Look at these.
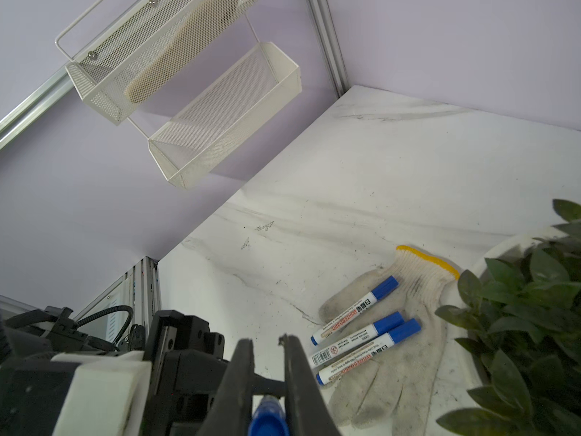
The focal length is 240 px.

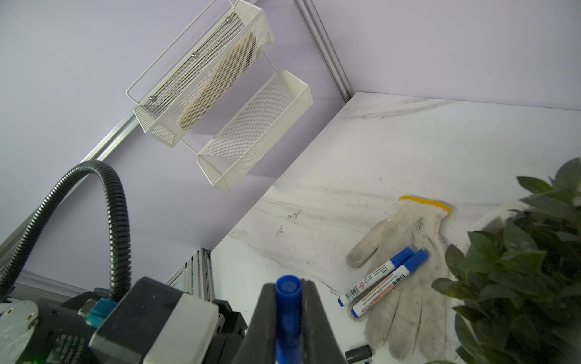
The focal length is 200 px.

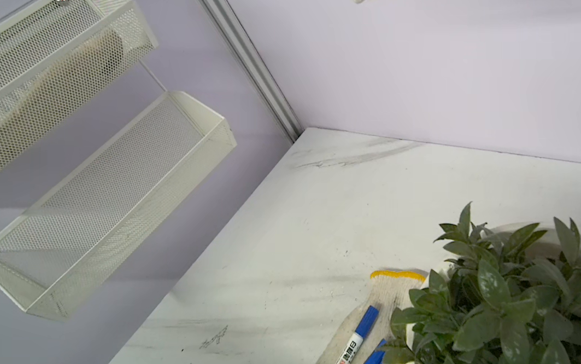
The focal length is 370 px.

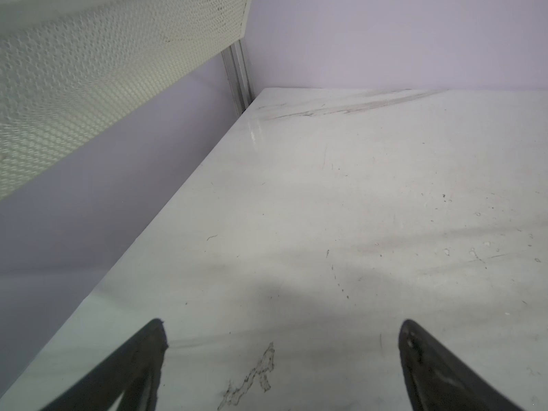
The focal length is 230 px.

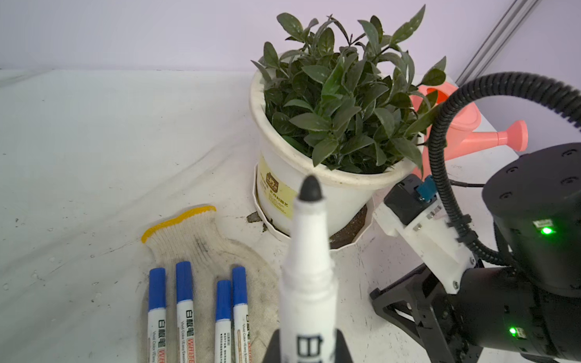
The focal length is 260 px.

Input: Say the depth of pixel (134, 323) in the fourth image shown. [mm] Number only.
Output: 199
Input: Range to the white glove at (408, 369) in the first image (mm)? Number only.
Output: 294
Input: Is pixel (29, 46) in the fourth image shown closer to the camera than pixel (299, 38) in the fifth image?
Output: Yes
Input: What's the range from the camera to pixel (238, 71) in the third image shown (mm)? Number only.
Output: 768
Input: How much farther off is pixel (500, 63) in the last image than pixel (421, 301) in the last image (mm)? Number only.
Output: 416
